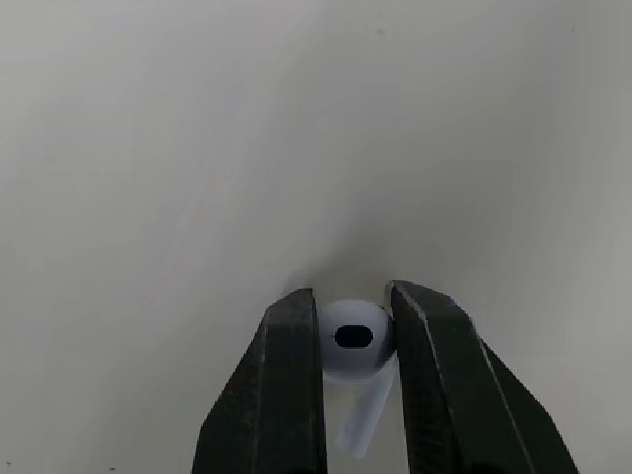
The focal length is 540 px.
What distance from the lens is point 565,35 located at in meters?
0.102

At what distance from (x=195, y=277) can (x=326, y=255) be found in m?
0.025

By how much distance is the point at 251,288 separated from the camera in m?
0.102

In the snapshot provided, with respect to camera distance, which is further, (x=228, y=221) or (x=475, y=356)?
(x=228, y=221)

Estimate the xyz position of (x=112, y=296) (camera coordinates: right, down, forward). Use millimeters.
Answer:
(-38, 11, 99)

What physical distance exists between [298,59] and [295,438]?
6.5 cm

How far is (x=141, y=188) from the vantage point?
0.317ft

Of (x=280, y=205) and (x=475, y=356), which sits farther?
(x=280, y=205)

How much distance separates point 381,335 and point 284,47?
2.11 inches

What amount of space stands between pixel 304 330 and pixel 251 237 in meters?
0.029

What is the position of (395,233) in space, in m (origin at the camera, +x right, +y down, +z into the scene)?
(0.015, -0.001, 0.104)

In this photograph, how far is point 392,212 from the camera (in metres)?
0.103

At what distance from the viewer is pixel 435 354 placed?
72mm

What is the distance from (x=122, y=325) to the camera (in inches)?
3.92

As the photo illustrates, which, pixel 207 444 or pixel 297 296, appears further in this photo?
pixel 297 296

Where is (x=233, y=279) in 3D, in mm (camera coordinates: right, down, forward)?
(-15, 8, 102)

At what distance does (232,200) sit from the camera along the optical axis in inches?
3.90

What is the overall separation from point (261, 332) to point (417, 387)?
0.024 meters

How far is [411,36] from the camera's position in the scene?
0.098 m

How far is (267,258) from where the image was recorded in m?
0.102
